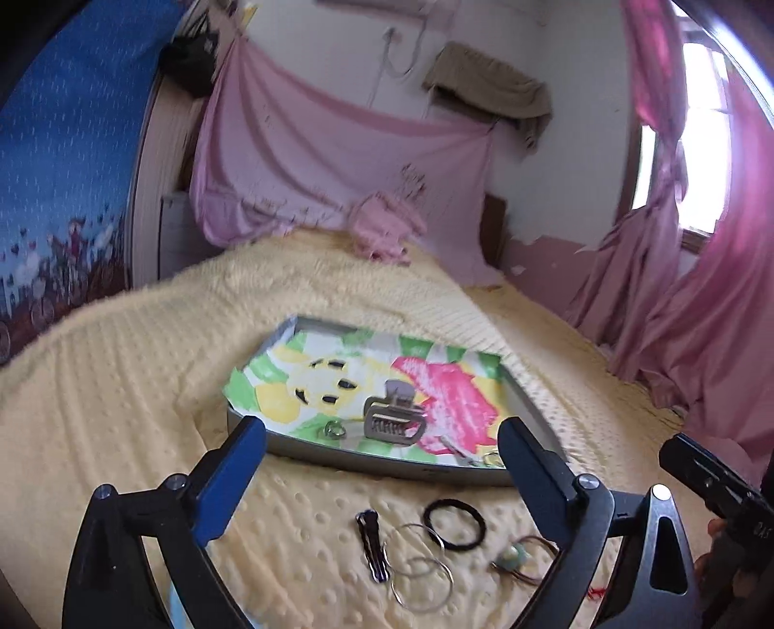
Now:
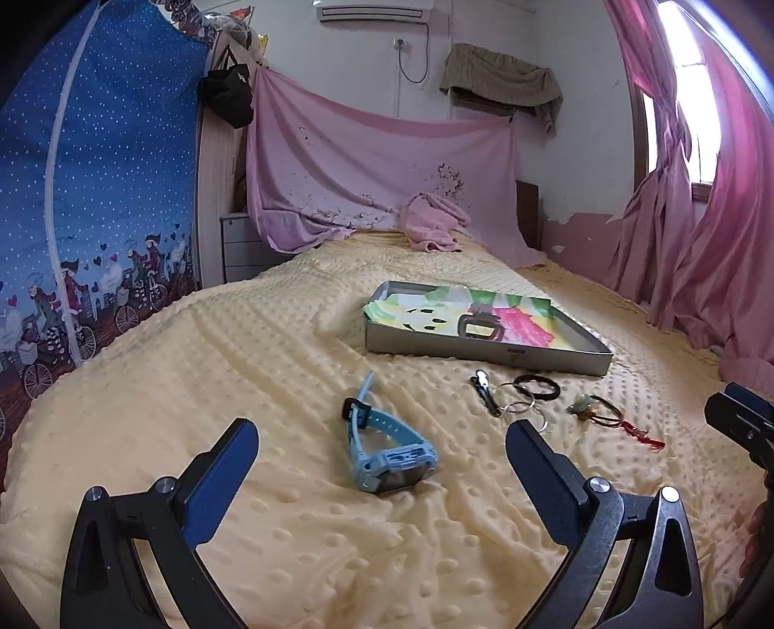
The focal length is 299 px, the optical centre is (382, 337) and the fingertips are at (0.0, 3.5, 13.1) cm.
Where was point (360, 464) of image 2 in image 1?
out of view
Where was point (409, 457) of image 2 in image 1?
out of view
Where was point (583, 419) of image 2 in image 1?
[507, 579]
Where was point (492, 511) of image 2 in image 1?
out of view
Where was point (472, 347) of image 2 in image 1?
[370, 464]
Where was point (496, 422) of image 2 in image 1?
[376, 597]
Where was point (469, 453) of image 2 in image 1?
out of view
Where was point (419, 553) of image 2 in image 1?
out of view
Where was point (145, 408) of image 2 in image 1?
out of view
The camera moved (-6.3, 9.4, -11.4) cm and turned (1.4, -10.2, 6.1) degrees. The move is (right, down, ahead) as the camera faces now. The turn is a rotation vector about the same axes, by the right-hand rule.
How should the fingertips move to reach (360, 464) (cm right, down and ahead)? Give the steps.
Match in image 1: out of view, so can't triangulate
Depth ≈ 18.0 cm
Right of the camera ≈ -1.4 cm
Down from the camera ≈ 8.2 cm
Offset = (right, down, depth) - fingertips = (-1.4, 8.2, 18.0) - (0.0, 3.5, 13.1) = (-1.4, 4.7, 4.9) cm
Between the fingers? no
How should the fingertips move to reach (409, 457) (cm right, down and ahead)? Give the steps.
Match in image 1: out of view, so can't triangulate
Depth ≈ 18.1 cm
Right of the camera ≈ 1.7 cm
Down from the camera ≈ 7.8 cm
Offset = (right, down, depth) - fingertips = (1.7, 7.8, 18.1) - (0.0, 3.5, 13.1) = (1.7, 4.3, 5.0) cm
Between the fingers? no
